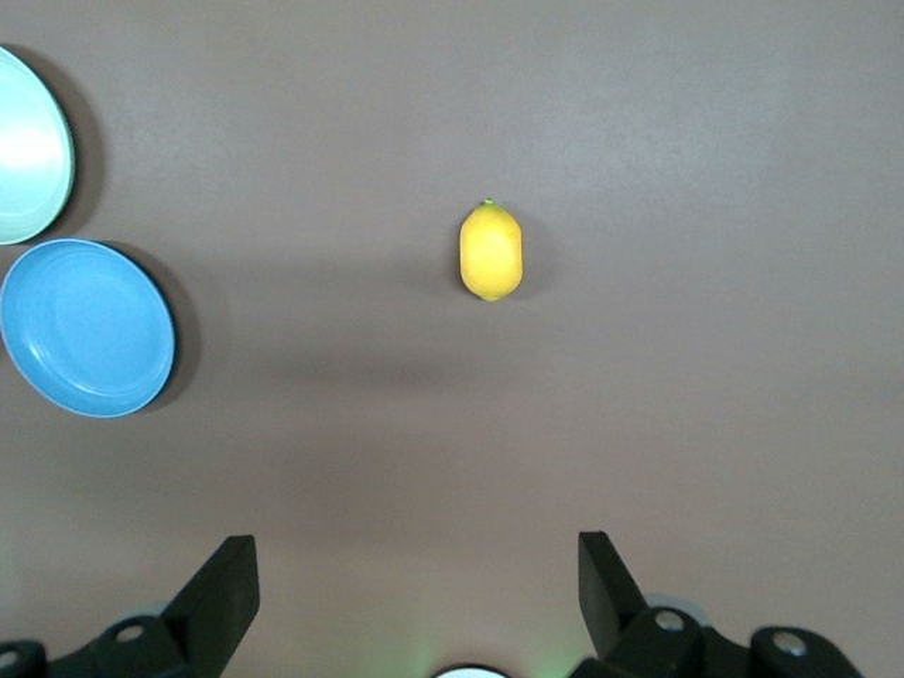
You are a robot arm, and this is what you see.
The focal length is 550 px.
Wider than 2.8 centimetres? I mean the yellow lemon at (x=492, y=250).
Yes

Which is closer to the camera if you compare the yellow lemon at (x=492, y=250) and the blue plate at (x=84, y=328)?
yellow lemon

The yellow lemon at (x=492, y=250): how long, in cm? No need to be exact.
9

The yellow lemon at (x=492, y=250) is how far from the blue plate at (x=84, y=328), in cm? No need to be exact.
47

